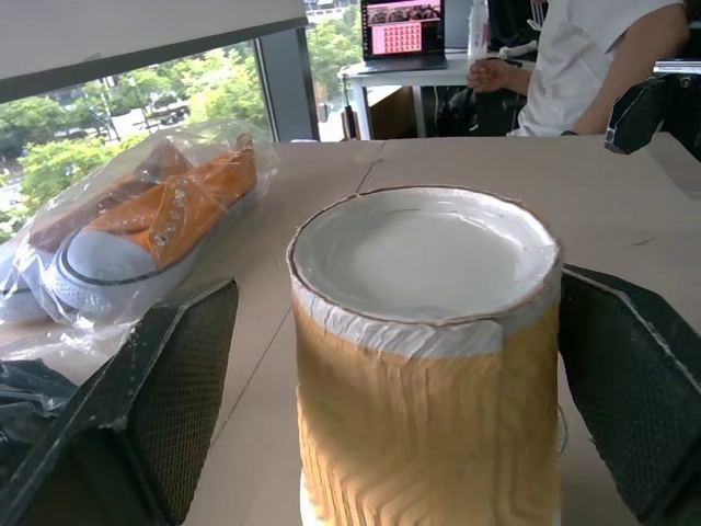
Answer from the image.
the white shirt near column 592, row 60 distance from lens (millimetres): 949
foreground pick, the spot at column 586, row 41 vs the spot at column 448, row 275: spot at column 448, row 275
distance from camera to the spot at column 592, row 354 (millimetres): 79
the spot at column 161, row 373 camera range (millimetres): 62
